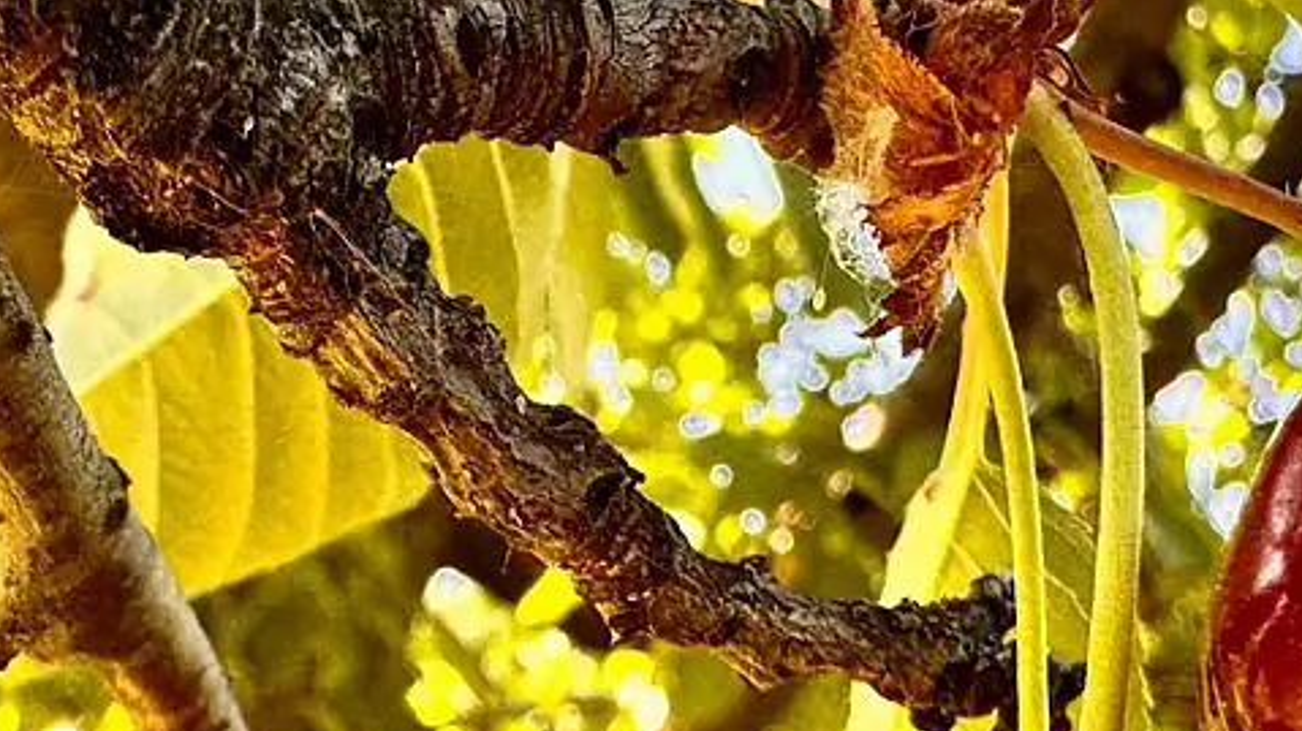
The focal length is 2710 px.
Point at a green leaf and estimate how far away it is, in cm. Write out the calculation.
Pixel: (265, 403)
Edges: (107, 452), (610, 210)
Span in the image = √((610 − 107)² + (452 − 210)²) = 558 px
True span ≈ 2.6 cm
Depth = focal length × true span / span in the image = 2710 × 2.6 / 558 = 12.6 cm
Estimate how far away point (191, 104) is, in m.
0.070
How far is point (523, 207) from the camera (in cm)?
12.8
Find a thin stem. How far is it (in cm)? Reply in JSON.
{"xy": [1115, 520], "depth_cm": 8.5}
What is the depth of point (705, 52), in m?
0.085
